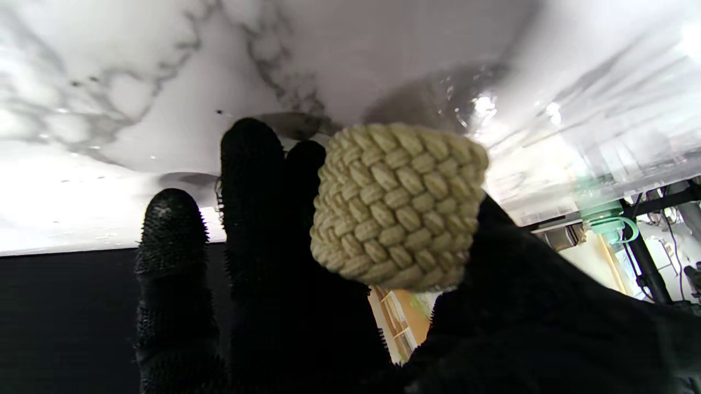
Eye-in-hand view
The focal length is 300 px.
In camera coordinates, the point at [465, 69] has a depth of 7.8 cm.
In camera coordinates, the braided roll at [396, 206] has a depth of 5.7 cm.
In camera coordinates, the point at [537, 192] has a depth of 30.8 cm.
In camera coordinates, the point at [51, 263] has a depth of 13.7 cm.
